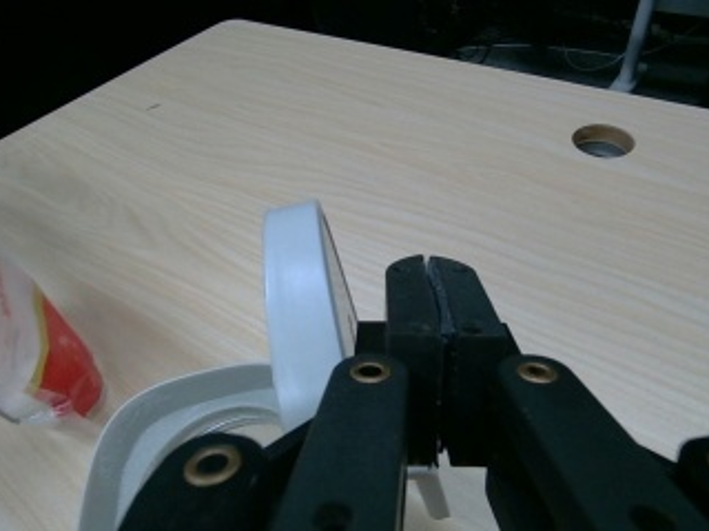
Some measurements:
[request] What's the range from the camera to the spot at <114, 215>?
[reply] Approximately 41.5 cm
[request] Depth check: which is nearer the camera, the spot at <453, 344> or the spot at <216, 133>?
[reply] The spot at <453, 344>
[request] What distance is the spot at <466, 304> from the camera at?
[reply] Approximately 8.8 cm
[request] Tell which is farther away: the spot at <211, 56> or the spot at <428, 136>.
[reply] The spot at <211, 56>
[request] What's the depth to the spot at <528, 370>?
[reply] Approximately 7.2 cm
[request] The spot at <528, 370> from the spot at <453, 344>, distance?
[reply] Approximately 1.3 cm
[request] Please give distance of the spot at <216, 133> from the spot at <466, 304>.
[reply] Approximately 44.4 cm
